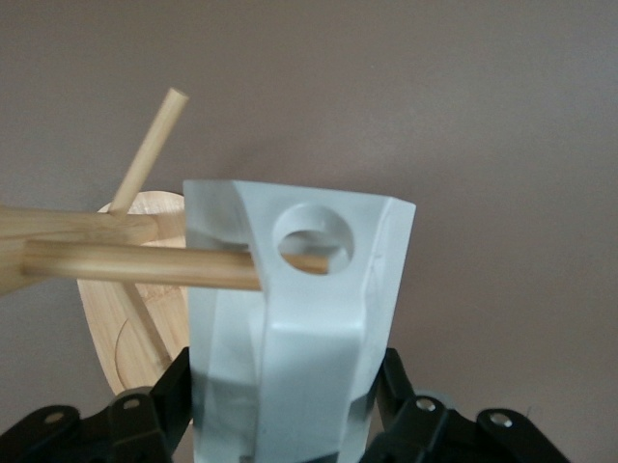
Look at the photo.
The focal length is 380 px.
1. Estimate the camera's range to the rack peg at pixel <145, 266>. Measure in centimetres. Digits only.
9.4
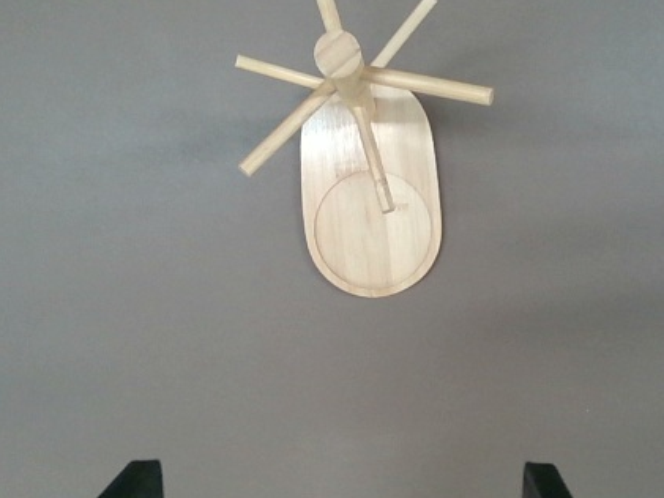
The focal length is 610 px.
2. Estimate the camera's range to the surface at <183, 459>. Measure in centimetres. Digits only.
68.0
